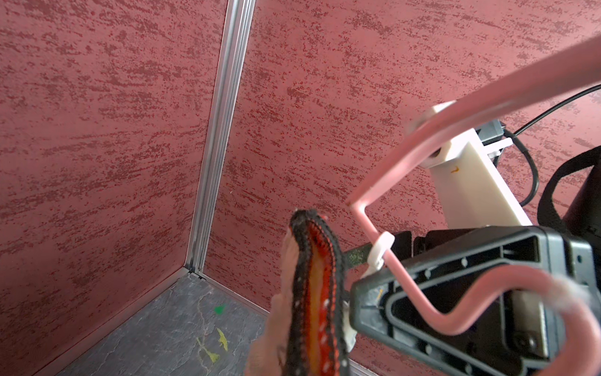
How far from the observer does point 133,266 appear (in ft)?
1.609

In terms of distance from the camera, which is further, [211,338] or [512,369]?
[211,338]

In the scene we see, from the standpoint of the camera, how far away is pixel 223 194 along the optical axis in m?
0.610

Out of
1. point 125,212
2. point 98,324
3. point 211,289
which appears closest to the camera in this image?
point 125,212

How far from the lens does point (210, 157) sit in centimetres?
56.6

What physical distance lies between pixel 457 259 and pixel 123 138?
0.427 meters

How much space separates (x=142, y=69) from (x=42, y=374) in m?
0.429

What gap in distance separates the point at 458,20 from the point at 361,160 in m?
0.253

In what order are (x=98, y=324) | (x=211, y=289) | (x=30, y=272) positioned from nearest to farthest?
(x=30, y=272)
(x=98, y=324)
(x=211, y=289)

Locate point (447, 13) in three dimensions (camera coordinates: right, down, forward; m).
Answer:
(0.229, -0.253, 0.379)

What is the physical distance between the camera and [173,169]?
0.492m

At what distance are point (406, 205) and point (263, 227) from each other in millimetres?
316

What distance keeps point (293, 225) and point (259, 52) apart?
0.481 m

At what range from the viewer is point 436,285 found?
0.102 meters

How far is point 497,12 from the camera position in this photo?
1.173 ft

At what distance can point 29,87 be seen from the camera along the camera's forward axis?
0.261 m

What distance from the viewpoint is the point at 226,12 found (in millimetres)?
466

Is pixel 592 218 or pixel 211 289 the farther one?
pixel 211 289

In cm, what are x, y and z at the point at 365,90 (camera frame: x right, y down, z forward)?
(11.8, -16.3, 44.6)

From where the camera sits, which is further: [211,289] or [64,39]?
[211,289]

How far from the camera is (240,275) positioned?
65.4cm

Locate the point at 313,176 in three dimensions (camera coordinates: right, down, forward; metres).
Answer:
(0.028, -0.023, 0.520)

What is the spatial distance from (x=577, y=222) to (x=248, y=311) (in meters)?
0.567
